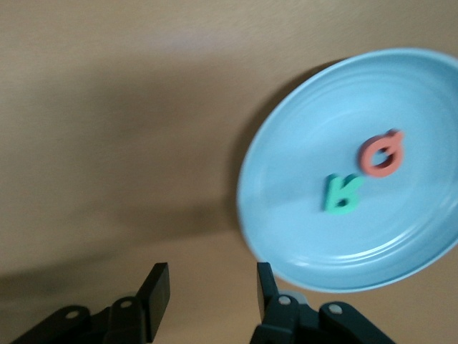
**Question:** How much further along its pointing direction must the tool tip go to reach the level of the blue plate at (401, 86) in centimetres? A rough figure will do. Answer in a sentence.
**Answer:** Moving straight along its axis, the tool tip reaches the level of the blue plate after 4 cm.

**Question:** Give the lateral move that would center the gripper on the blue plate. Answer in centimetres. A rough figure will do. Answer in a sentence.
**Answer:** For the fingers to line up with the blue plate, the hand should shift 13 cm right.

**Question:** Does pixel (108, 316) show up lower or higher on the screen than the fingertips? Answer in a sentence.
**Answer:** In the image, pixel (108, 316) appears lower than the fingertips.

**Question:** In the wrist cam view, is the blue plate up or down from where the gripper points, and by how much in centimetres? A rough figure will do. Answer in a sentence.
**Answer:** In the end effector frame, the vertical misalignment between the approach axis and the blue plate is 12 cm up.

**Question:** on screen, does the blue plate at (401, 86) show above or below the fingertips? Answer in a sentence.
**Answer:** The blue plate at (401, 86) appears above the fingertips in the camera image.

